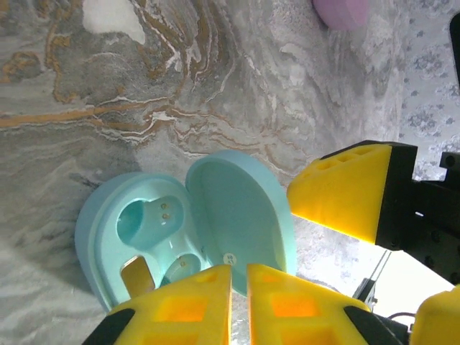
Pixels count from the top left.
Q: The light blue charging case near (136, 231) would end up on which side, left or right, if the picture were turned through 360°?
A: Left.
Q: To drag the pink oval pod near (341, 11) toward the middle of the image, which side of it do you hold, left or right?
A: Left.
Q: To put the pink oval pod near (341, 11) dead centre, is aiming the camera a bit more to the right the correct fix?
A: Yes.
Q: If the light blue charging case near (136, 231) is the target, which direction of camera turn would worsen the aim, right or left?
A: Right.
